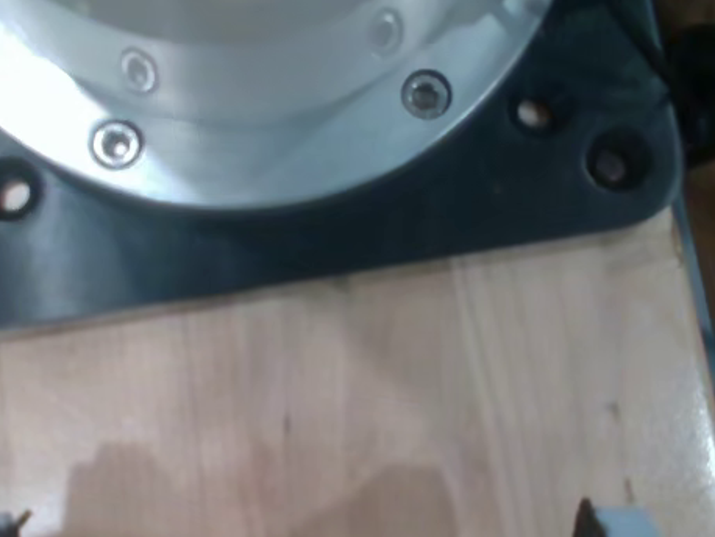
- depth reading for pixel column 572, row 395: 17.6cm
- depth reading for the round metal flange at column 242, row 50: 14.6cm
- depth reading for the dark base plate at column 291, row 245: 17.2cm
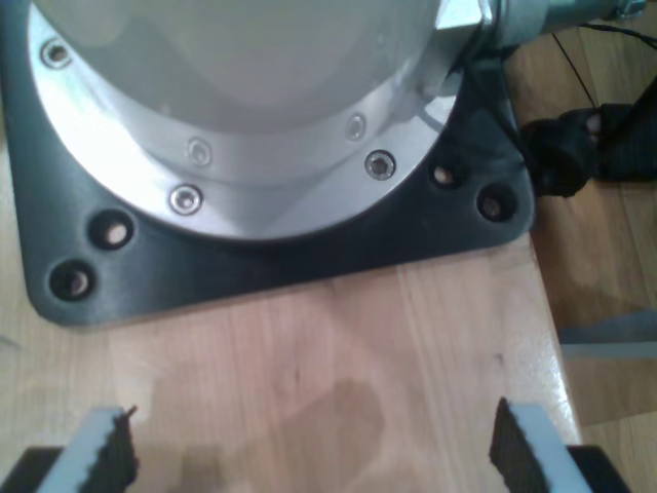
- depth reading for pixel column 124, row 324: 17.6cm
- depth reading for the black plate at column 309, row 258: 18.0cm
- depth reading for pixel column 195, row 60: 10.9cm
